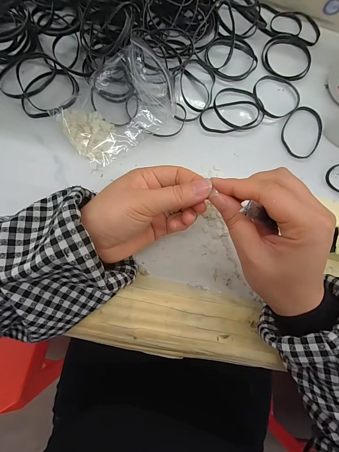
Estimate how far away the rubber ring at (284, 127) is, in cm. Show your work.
Endpoints: (301, 106), (301, 159)
Actual size: about 6.6 cm
Apparent size = 159 - 106 = 53 px
Focal length: about 230 px
Depth = focal length * actual size / apparent size = 230 * 6.6 / 53 = 28.6 cm
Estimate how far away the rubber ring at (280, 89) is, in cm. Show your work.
Endpoints: (252, 96), (300, 96)
Actual size: about 5.9 cm
Apparent size = 300 - 252 = 48 px
Depth = focal length * actual size / apparent size = 230 * 5.9 / 48 = 28.3 cm
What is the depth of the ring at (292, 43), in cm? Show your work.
Endpoints: (261, 58), (311, 58)
Actual size: about 6.4 cm
Apparent size = 311 - 261 = 50 px
Depth = focal length * actual size / apparent size = 230 * 6.4 / 50 = 29.4 cm
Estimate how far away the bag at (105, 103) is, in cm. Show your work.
Endpoints: (73, 147), (165, 67)
Actual size: about 13.4 cm
Apparent size = sqrt((165 - 73)^2 + (147 - 67)^2) = 122 px
Depth = focal length * actual size / apparent size = 230 * 13.4 / 122 = 25.3 cm
